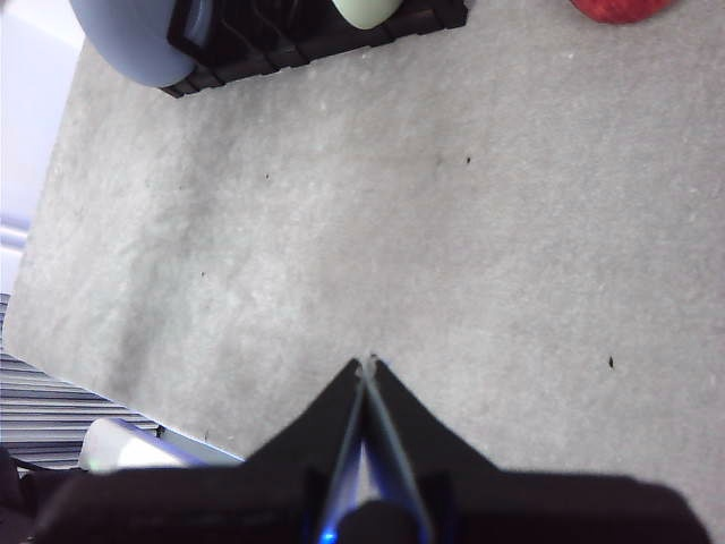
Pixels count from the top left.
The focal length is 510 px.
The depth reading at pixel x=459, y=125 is 377 mm.
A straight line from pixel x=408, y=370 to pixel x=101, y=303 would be 459 mm long.
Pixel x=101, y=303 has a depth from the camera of 639 mm.
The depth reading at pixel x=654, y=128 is 296 mm.
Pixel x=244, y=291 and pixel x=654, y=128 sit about 354 mm from each other.
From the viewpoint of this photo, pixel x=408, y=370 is 359 mm away.
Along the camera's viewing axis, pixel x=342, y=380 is 113 mm out.
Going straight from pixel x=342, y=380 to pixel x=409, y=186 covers 296 mm.
